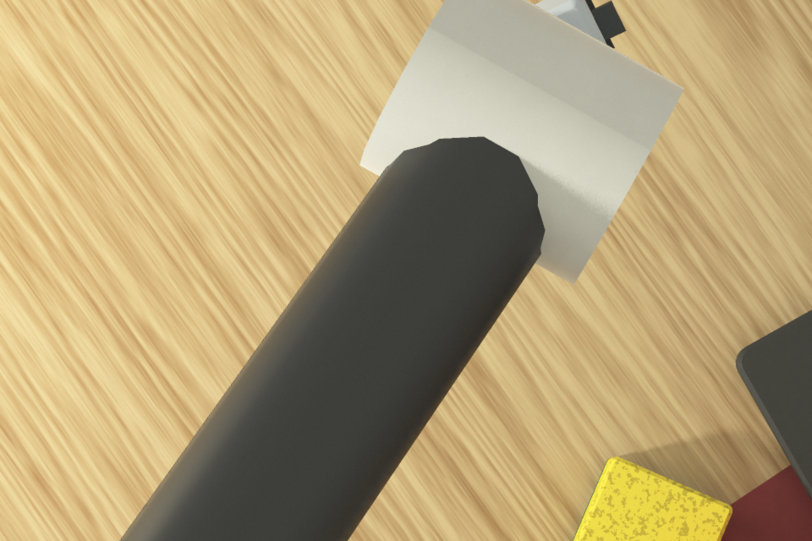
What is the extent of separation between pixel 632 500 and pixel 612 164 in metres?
0.446

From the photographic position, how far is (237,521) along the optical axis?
0.909 meters

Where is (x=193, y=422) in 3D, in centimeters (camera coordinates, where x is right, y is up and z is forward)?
(-11.0, -7.8, 142.4)

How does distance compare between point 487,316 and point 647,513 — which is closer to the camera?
point 487,316

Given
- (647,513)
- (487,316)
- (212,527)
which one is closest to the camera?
(212,527)

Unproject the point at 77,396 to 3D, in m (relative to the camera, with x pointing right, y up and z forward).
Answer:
(-0.170, -0.065, 1.425)

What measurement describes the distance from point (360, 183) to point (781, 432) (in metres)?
0.251

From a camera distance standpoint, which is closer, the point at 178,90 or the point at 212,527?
the point at 212,527

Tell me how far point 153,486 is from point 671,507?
0.266 meters

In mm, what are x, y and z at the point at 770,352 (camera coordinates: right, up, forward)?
(187, -42, 1413)

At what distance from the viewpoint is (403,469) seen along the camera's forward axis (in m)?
1.422

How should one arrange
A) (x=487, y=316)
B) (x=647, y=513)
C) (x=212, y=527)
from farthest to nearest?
(x=647, y=513) → (x=487, y=316) → (x=212, y=527)

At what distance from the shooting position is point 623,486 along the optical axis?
4.548 feet

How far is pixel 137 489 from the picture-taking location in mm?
1421

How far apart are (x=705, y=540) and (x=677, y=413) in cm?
7.4

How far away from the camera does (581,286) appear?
4.691 feet

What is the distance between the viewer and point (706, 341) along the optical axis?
142.8cm

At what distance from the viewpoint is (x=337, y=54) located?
144.0 cm

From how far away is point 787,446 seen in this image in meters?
1.409

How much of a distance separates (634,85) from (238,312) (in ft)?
1.593

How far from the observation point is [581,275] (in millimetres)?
1430

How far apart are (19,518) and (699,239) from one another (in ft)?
1.244
